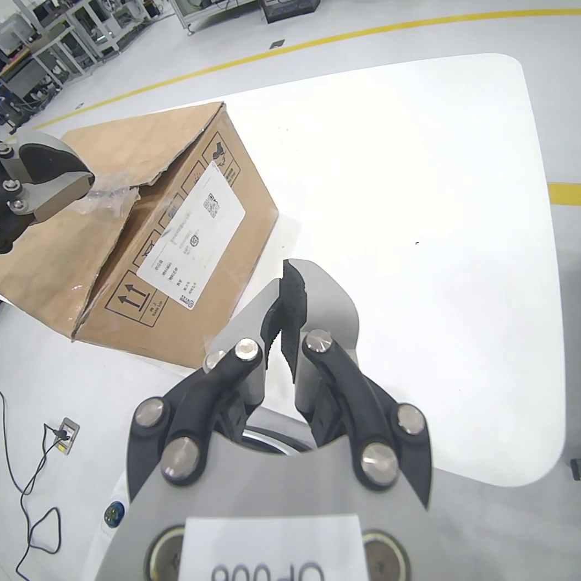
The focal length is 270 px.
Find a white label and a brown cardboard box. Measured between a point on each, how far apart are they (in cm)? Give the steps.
White label: at (191, 232), depth: about 24.7 cm
Brown cardboard box: at (125, 148), depth: about 27.1 cm
Offset in the image plane: about 12.3 cm
Depth offset = 27.1 - 24.7 = 2.4 cm
Straight-line distance = sqrt(offset in the image plane^2 + depth offset^2) = sqrt(12.3^2 + 2.4^2) = 12.5 cm
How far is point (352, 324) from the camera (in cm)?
9.6
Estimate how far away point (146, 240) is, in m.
0.211
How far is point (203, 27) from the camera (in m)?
2.975
